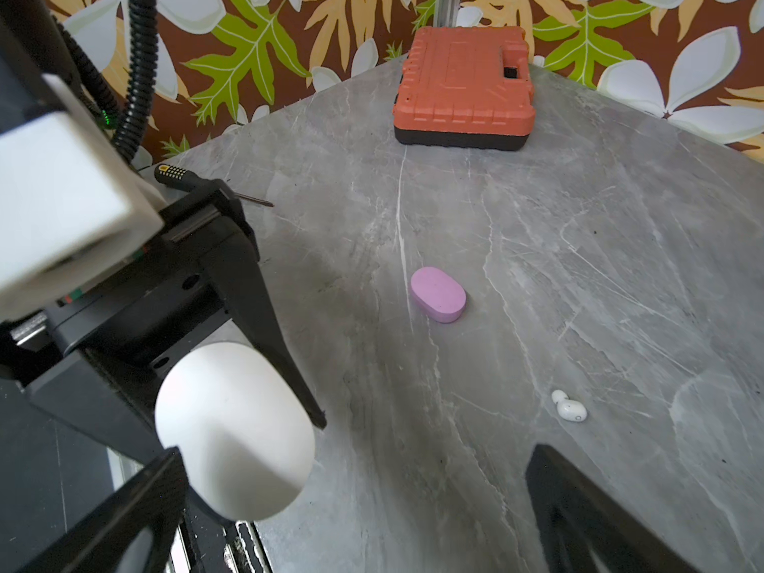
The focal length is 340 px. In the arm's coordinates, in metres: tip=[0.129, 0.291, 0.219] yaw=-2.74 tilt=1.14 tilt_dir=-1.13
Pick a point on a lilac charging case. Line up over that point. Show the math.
Lilac charging case: pixel (438, 294)
Where the gripper would land: (376, 525)
Error right in the image ≈ 0.073 m
Error up in the image ≈ 0.174 m
Image right, in the arm's axes = (cos(yaw), sin(yaw)) = (cos(-2.74), sin(-2.74)) = (-0.920, -0.391)
Image up, in the arm's axes = (-sin(yaw), cos(yaw)) = (0.391, -0.920)
Move = error right × image right + error up × image up = 0.073 × (-0.920, -0.391) + 0.174 × (0.391, -0.920) = (0.001, -0.189) m
Goal = tip + move = (0.129, 0.291) + (0.001, -0.189) = (0.130, 0.102) m
Length of the move = √(0.001² + (-0.189)²) = 0.189 m
Lined up to begin with (within 0.02 m)? 0.189 ≥ 0.02, so no
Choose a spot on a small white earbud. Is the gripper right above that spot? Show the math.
Small white earbud: pixel (572, 411)
Where the gripper would land: (376, 525)
Error right in the image ≈ 0.166 m
Error up in the image ≈ 0.069 m
Image right, in the arm's axes = (cos(yaw), sin(yaw)) = (cos(-2.74), sin(-2.74)) = (-0.920, -0.391)
Image up, in the arm's axes = (-sin(yaw), cos(yaw)) = (0.391, -0.920)
Move = error right × image right + error up × image up = 0.166 × (-0.920, -0.391) + 0.069 × (0.391, -0.920) = (-0.126, -0.128) m
Goal = tip + move = (0.129, 0.291) + (-0.126, -0.128) = (0.003, 0.163) m
Length of the move = √((-0.126)² + (-0.128)²) = 0.180 m
Lined up (within 0.02 m)? 0.180 ≥ 0.02, so no
